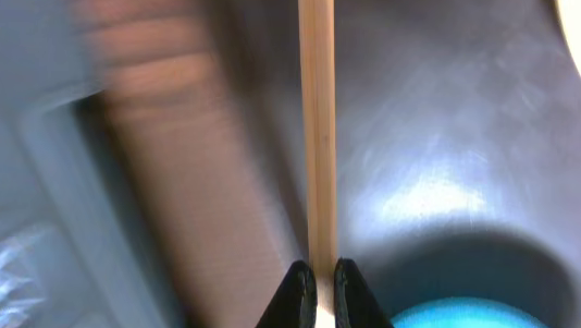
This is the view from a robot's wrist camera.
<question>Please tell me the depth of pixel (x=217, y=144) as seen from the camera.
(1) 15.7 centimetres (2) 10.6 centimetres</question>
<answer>1</answer>
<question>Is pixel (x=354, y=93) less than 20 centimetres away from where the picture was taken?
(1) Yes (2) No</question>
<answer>1</answer>
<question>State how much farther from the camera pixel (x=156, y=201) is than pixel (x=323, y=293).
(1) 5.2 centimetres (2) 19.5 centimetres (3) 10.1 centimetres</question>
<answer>3</answer>
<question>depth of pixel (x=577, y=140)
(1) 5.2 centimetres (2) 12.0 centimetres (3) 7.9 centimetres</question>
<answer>2</answer>
